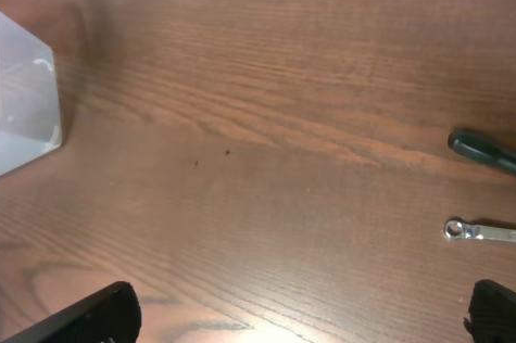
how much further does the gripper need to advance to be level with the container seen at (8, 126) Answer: around 29.5 centimetres
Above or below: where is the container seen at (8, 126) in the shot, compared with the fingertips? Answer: above
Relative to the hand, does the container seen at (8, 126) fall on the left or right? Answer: left
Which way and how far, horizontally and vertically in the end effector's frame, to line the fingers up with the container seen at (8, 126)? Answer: left: 31.6 centimetres and down: 3.2 centimetres
